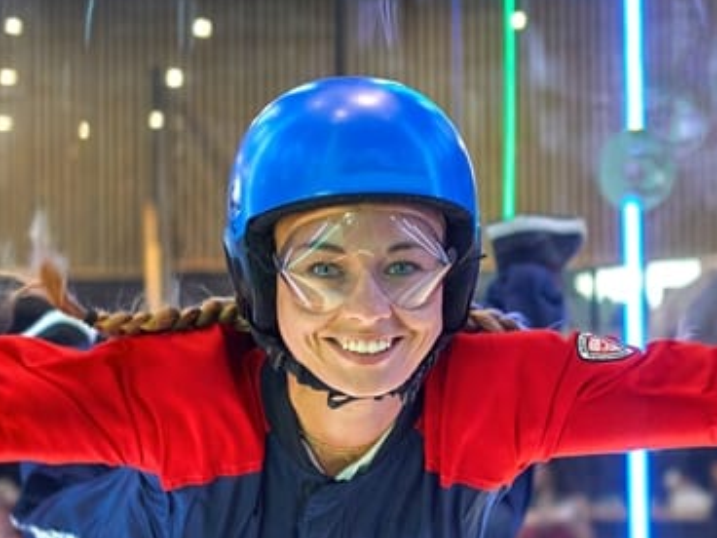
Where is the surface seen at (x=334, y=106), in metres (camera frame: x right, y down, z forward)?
(-0.03, -0.18, 1.75)

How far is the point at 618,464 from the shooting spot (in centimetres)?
372

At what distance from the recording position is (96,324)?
6.80 ft

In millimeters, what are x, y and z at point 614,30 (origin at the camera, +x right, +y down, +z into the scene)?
(603, -559, 3728)

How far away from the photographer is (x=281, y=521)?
6.29 ft

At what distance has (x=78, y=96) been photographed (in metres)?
3.57

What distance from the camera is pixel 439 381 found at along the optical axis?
1.95 m

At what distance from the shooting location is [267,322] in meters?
1.83

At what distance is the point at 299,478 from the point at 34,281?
0.55 metres

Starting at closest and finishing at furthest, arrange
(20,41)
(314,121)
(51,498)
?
(314,121) < (51,498) < (20,41)

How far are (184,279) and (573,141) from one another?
3.37 ft

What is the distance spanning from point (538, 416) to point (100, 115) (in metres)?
1.95

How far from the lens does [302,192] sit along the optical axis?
5.65ft

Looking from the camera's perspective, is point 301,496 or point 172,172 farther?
point 172,172

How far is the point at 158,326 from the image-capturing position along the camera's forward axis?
6.49 ft

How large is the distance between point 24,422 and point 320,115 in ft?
1.53

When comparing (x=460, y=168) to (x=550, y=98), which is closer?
(x=460, y=168)

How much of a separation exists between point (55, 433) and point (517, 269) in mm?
1182

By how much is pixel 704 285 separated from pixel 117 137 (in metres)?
1.41

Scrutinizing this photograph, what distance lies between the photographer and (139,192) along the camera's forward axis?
141 inches

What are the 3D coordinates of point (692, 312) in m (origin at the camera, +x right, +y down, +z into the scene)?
(0.77, 0.10, 3.63)

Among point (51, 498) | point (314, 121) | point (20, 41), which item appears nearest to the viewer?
point (314, 121)

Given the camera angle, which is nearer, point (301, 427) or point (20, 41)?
point (301, 427)
